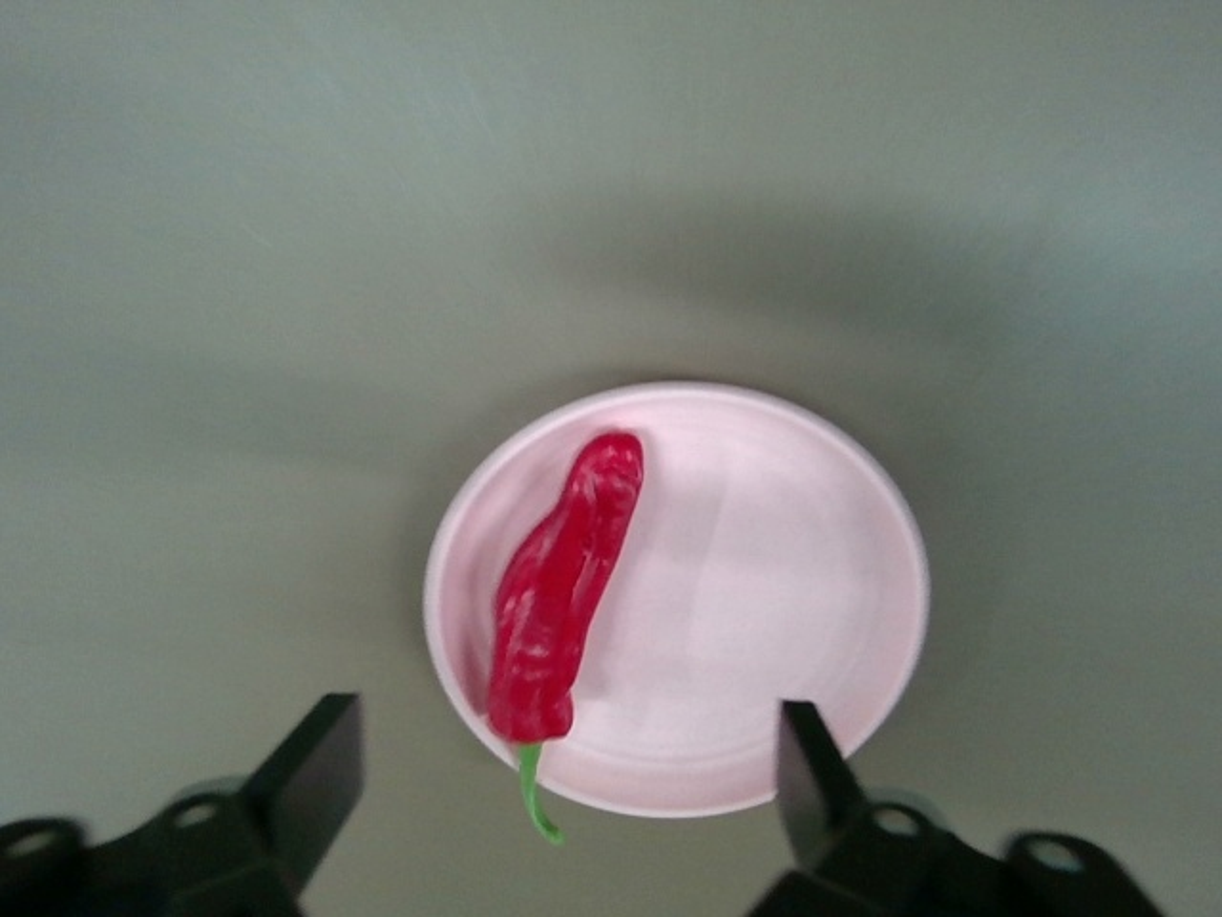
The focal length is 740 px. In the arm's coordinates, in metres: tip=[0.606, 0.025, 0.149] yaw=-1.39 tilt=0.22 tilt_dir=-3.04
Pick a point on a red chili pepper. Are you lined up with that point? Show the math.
Red chili pepper: pixel (558, 572)
Spot straight below the gripper: (594, 533)
Gap right in the picture ≈ -0.014 m
Gap up in the picture ≈ -0.015 m
Picture right, in the arm's axes = (cos(yaw), sin(yaw)) = (cos(-1.39), sin(-1.39)) = (0.180, -0.984)
Picture up, in the arm's axes = (-sin(yaw), cos(yaw)) = (0.984, 0.180)
Move = gap right × picture right + gap up × picture up = -0.014 × (0.180, -0.984) + (-0.015) × (0.984, 0.180) = (-0.017, 0.011) m
Target = tip + move = (0.606, 0.025) + (-0.017, 0.011) = (0.589, 0.036) m
Length of the move = √((-0.017)² + 0.011²) = 0.02025 m
Lined up (within 0.02 m)? 0.02025 ≥ 0.02, so no
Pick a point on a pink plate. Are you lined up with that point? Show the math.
Pink plate: pixel (770, 581)
Spot straight below the gripper: (594, 533)
Gap right in the picture ≈ 0.071 m
Gap up in the picture ≈ -0.030 m
Picture right, in the arm's axes = (cos(yaw), sin(yaw)) = (cos(-1.39), sin(-1.39)) = (0.180, -0.984)
Picture up, in the arm's axes = (-sin(yaw), cos(yaw)) = (0.984, 0.180)
Move = gap right × picture right + gap up × picture up = 0.071 × (0.180, -0.984) + (-0.030) × (0.984, 0.180) = (-0.017, -0.075) m
Target = tip + move = (0.606, 0.025) + (-0.017, -0.075) = (0.589, -0.050) m
Length of the move = √((-0.017)² + (-0.075)²) = 0.077 m
Lined up (within 0.02 m)? 0.077 ≥ 0.02, so no
